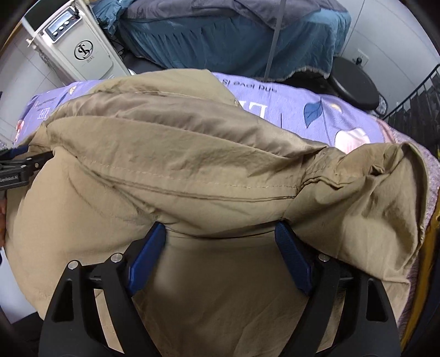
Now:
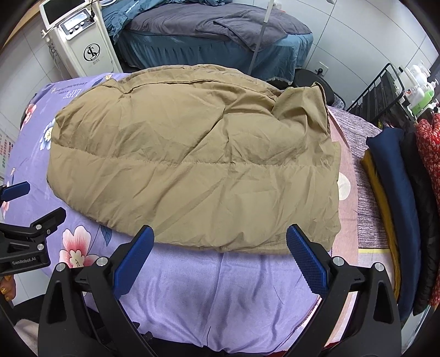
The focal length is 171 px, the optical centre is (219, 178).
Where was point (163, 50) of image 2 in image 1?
[164, 37]
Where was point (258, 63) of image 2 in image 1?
[283, 46]
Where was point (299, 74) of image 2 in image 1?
[336, 64]
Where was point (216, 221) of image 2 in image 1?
out of view
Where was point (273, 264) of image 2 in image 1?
out of view
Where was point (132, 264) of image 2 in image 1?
on the gripper
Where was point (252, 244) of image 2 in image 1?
out of view
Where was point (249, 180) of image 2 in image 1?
out of view
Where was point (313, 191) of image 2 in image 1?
out of view
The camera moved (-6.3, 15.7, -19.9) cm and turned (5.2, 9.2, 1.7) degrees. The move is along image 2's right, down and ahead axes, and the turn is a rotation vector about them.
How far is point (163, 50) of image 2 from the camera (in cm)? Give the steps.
In image 1: (164, 37)
Lens distortion: too large to triangulate
Estimated depth ≈ 91.4 cm
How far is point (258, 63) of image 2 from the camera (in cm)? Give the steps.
In image 1: (283, 46)
Lens distortion: too large to triangulate
Estimated depth ≈ 65.9 cm
